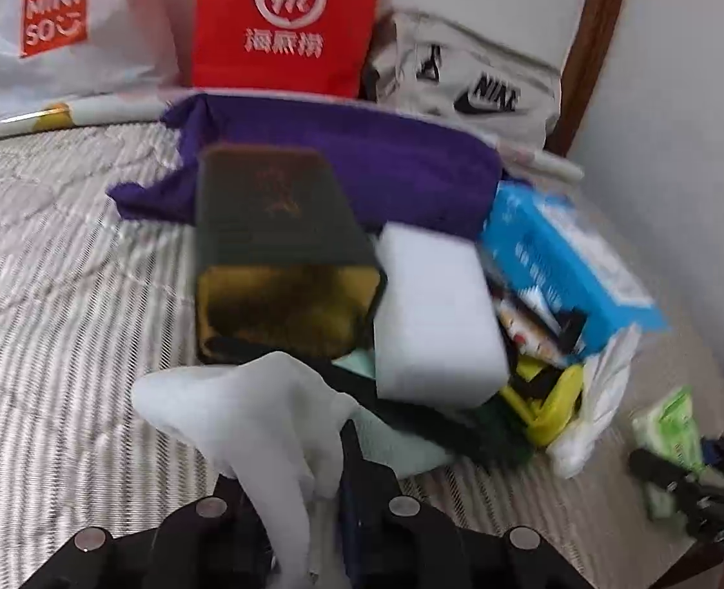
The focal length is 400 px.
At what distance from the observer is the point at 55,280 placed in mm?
186

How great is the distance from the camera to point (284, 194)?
0.614 ft

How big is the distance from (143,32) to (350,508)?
486 millimetres

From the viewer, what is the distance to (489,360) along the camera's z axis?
0.155 metres

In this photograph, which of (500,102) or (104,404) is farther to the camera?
(500,102)

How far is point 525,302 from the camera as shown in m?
0.224

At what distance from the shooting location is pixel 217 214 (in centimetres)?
16.4

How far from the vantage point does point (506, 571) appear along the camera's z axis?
0.192 feet

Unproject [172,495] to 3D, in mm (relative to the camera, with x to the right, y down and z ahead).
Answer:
(-73, 79, 129)

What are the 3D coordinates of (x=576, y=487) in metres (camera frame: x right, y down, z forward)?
(0.128, 0.105, 0.185)

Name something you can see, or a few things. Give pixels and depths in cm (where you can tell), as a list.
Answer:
- white sponge block (440, 322): 15.8 cm
- green tissue pack (668, 425)
- purple cloth (343, 167)
- white fleece cloth (259, 411): 8.9 cm
- white bag (66, 6)

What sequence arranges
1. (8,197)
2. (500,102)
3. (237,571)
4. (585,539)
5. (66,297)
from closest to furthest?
(237,571)
(585,539)
(66,297)
(8,197)
(500,102)

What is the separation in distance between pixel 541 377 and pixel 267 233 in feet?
0.512

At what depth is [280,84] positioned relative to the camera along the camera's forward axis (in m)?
0.462

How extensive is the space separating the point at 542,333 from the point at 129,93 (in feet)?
1.502

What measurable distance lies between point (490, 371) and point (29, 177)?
0.392 meters

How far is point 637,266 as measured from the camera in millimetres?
467

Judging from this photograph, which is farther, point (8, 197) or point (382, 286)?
point (8, 197)
